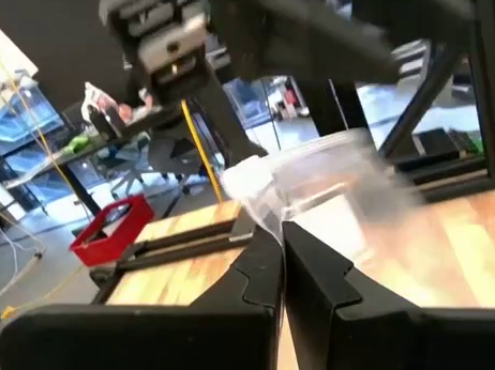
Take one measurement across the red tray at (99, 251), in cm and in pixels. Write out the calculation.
Physical span ≈ 63.4 cm
Edge pixels: (84, 262), (144, 197)
Apparent span = √((144 − 84)² + (262 − 197)²) = 88 px
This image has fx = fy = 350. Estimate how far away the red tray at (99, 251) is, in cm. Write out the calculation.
Distance = focal length × physical span / apparent span = 350 × 63.4 / 88 = 252.2 cm
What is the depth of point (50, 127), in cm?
359.2
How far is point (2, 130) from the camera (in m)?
3.67
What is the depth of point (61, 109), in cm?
349.9
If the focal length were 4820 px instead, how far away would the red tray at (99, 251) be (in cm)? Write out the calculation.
Distance = focal length × physical span / apparent span = 4820 × 63.4 / 88 = 3472.6 cm
